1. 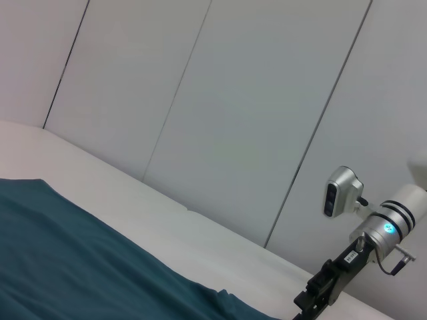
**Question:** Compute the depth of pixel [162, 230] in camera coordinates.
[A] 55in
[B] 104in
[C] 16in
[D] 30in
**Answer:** D

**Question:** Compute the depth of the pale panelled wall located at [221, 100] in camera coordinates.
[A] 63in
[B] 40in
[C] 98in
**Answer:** B

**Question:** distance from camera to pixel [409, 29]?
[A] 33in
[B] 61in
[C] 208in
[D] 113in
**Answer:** A

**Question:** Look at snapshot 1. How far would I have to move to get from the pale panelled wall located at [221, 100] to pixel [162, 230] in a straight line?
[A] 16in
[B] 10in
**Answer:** A

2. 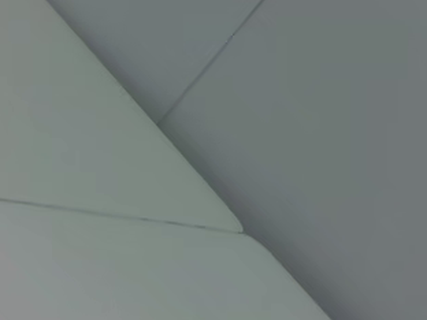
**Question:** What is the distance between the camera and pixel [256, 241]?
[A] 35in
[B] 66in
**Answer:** A

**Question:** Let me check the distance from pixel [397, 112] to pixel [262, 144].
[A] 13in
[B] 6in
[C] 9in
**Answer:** B

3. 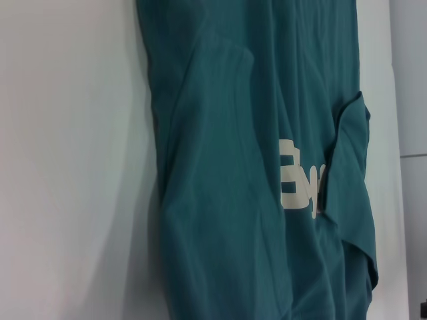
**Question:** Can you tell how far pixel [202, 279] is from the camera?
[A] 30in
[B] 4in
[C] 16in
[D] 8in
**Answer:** D

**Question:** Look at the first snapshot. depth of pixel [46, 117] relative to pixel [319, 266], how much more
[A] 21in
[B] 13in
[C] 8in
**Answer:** B

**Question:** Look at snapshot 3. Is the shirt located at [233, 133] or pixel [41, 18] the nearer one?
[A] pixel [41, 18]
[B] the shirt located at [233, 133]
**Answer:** A

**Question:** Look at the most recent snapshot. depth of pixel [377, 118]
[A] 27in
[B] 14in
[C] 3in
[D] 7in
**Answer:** A

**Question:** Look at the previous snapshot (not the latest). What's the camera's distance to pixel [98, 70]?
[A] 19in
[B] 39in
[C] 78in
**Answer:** B

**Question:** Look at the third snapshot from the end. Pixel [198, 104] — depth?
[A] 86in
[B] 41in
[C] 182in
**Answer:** B

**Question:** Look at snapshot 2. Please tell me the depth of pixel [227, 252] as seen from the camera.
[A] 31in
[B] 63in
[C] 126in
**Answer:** A

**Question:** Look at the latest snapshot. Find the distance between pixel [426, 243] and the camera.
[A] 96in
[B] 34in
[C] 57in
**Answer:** B

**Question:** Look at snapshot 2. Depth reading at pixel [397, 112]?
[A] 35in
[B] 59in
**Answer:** A

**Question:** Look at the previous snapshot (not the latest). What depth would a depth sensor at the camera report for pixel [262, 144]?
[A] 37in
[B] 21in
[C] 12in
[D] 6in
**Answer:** A

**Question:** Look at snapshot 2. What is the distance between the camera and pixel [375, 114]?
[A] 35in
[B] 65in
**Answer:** A

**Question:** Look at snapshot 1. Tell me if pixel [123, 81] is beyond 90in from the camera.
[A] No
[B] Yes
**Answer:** A

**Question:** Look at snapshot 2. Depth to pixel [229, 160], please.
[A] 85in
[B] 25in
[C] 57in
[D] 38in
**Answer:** D

